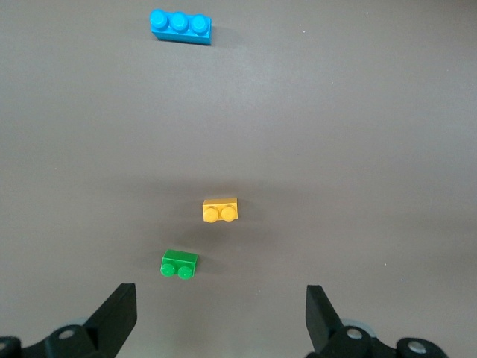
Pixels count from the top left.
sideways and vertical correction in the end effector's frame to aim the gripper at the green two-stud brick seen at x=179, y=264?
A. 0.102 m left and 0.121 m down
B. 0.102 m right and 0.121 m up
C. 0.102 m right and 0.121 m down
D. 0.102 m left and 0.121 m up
A
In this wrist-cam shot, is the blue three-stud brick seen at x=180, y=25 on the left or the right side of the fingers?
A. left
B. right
A
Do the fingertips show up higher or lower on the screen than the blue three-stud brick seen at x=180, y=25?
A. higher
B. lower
B
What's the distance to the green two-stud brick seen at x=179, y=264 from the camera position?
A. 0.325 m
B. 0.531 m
B
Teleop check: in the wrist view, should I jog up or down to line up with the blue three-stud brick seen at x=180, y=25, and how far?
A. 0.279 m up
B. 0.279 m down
A
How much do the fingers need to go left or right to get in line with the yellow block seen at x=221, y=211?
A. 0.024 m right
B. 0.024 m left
B
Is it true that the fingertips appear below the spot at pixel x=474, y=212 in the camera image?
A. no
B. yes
B
